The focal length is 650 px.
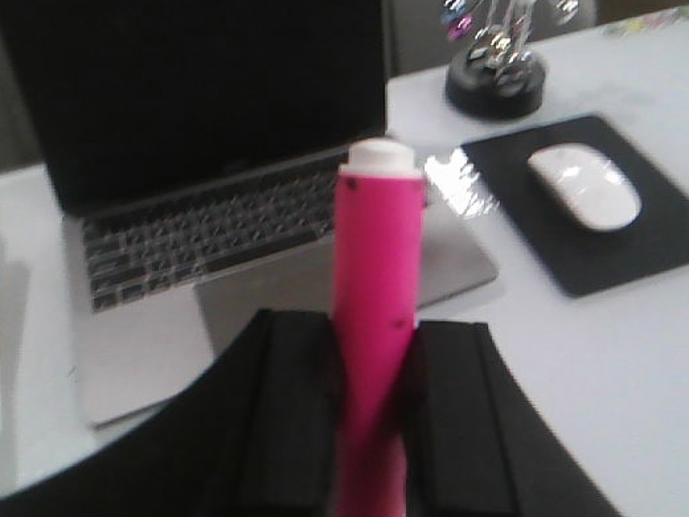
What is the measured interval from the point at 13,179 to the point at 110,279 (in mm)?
183

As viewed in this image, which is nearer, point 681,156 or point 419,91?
point 681,156

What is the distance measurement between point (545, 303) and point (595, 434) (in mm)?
107

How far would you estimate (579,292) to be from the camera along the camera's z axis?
0.486 metres

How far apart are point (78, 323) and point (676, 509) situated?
400mm

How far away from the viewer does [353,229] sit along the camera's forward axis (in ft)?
0.338

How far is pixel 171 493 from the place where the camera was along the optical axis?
7.2cm

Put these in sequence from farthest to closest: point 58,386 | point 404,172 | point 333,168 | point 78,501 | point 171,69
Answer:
point 333,168, point 171,69, point 58,386, point 404,172, point 78,501

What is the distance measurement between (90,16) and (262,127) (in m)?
0.162

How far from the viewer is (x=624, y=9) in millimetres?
1374

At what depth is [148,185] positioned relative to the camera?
0.566 m

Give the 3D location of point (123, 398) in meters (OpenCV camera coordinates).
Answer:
(-0.140, 0.088, 0.428)

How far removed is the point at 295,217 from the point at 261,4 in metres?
0.174

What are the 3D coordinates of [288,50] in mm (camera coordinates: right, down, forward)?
(-47, -177, 548)

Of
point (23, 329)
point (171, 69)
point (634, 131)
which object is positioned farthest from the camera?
point (634, 131)

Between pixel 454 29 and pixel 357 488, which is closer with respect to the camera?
pixel 357 488

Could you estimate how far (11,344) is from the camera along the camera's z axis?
47.3cm

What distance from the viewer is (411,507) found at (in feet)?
0.304

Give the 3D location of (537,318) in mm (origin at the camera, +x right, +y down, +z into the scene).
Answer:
(141, 44, 473)

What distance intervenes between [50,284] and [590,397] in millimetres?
400

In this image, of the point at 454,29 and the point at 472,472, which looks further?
the point at 454,29

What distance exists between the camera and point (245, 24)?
52.2cm

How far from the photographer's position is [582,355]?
0.448 m
